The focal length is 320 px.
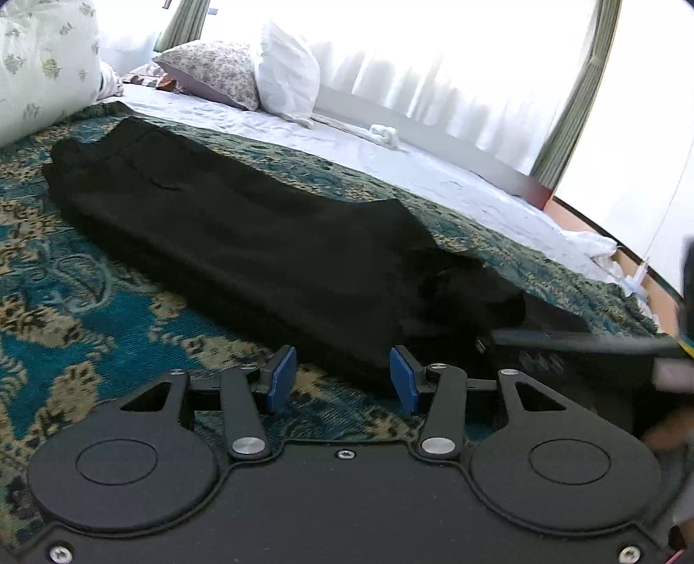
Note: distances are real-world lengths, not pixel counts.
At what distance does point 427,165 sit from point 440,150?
0.551 meters

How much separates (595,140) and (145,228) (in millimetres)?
1916

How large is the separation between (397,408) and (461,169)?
5.463 ft

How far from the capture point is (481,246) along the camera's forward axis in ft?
1.656

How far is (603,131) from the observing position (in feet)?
3.799

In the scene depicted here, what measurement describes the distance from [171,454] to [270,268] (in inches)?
6.76

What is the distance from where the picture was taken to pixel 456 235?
49.1 cm

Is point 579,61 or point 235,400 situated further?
point 579,61

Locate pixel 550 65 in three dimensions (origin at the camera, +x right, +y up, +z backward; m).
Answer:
(1.203, 1.214, -1.303)

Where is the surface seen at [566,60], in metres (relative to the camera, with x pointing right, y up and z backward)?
(1.327, 1.269, -1.266)

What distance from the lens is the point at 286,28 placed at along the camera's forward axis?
81.9 centimetres

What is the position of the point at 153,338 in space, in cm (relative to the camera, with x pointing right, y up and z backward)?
(-9.9, -3.4, -14.4)

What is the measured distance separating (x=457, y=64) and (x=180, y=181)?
5.477ft

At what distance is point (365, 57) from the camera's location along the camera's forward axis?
1368mm

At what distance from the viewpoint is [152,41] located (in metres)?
1.042

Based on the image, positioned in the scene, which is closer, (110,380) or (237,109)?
(110,380)

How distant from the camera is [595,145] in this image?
1.223m

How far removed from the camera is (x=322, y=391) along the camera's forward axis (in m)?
0.160

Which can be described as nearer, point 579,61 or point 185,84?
point 185,84

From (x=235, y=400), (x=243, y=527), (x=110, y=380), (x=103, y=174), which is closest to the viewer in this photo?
(x=243, y=527)

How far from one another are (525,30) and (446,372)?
2047mm

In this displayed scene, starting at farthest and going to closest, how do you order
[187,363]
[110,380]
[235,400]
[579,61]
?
[579,61] → [187,363] → [110,380] → [235,400]

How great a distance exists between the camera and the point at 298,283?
21.6cm
